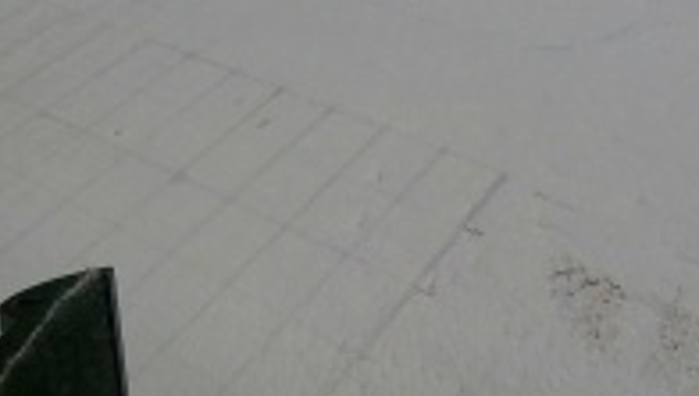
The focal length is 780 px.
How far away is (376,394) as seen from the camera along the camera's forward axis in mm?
164

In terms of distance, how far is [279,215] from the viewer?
207 millimetres

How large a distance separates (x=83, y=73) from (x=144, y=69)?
0.80 inches

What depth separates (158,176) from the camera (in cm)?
22.2

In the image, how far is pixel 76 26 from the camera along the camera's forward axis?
0.286m

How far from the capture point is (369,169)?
21.9cm

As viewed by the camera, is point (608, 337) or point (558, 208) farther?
point (558, 208)

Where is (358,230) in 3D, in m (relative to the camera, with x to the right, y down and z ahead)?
(0.002, 0.009, 0.202)

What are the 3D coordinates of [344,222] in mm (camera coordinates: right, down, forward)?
(-1, 7, 204)

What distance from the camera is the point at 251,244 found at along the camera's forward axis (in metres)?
0.200

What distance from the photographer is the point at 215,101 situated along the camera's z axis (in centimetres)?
24.7

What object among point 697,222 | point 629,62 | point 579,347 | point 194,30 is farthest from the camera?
point 194,30

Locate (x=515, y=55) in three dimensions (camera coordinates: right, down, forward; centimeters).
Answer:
(5.4, -4.6, 25.7)

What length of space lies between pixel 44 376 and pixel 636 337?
0.135 metres

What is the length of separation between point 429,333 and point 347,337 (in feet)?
0.062

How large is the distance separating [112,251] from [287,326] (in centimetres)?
5.4

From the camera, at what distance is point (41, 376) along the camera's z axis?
0.077 m

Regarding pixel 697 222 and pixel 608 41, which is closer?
pixel 697 222

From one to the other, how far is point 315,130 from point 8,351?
164 millimetres

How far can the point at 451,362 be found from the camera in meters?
0.170

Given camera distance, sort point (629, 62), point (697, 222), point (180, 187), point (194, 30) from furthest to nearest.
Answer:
point (194, 30), point (629, 62), point (180, 187), point (697, 222)

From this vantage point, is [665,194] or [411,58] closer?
[665,194]

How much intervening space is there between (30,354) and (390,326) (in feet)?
0.364
